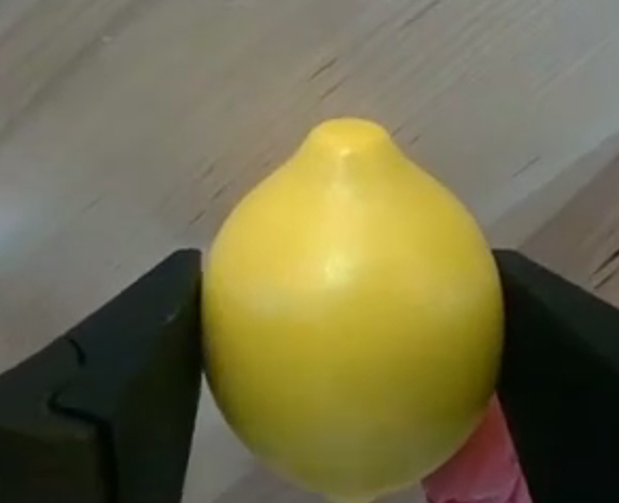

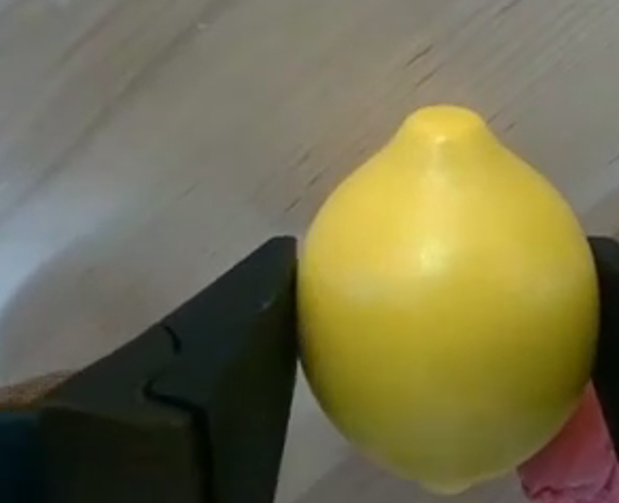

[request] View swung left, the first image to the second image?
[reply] yes
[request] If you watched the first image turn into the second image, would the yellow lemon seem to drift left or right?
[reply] right
